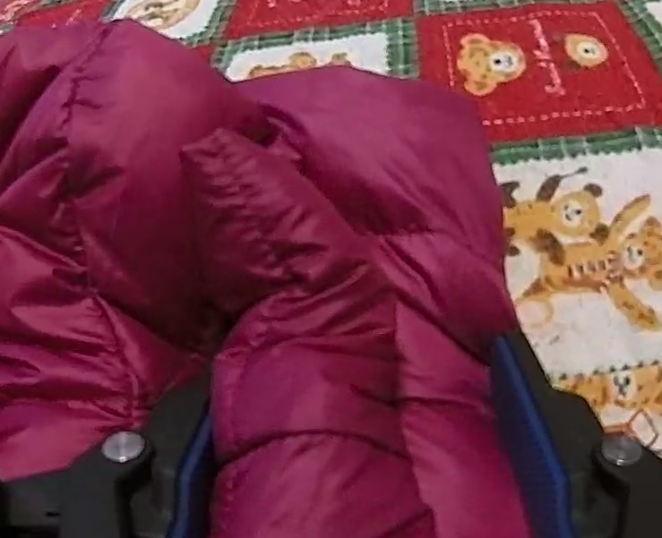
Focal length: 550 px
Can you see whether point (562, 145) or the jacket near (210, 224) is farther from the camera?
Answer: Point (562, 145).
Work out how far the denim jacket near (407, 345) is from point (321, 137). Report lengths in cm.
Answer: I don't see any denim jacket in this image.
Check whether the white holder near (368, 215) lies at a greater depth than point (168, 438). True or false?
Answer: I can't tell, because I don't see any white holder.
